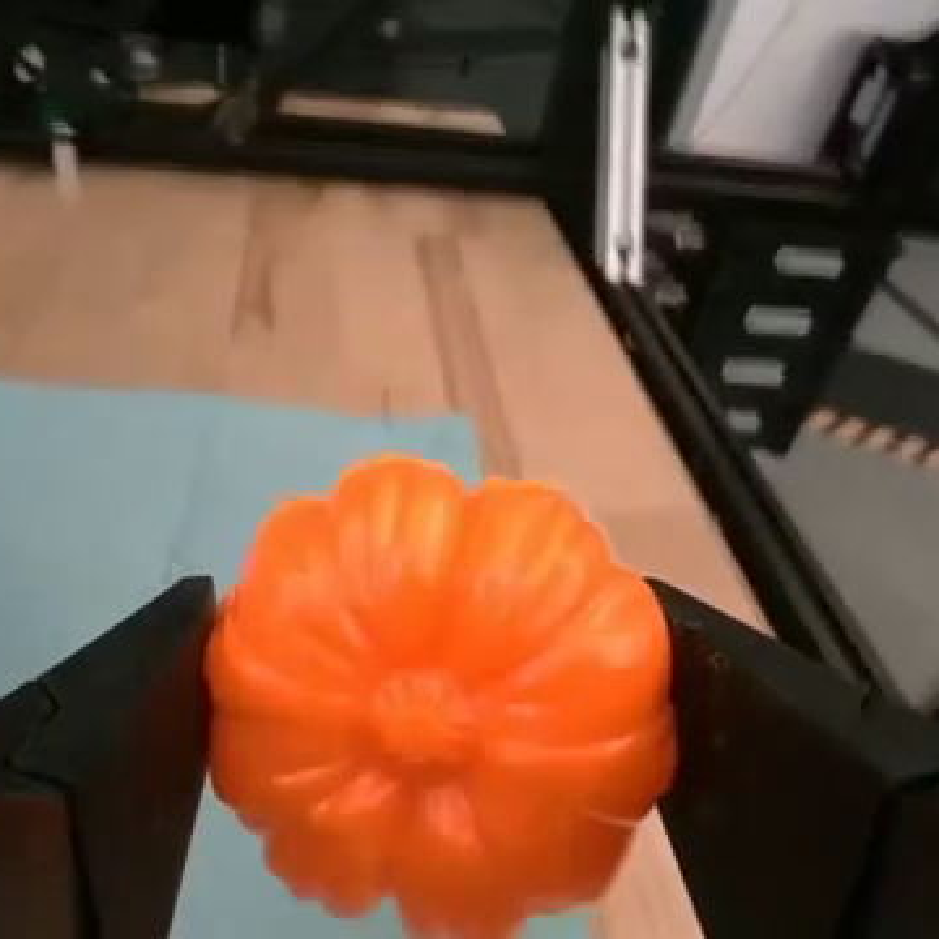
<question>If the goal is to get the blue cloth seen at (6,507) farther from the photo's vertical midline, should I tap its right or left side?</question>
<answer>right</answer>
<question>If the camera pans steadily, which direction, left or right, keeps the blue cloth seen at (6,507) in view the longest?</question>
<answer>left</answer>
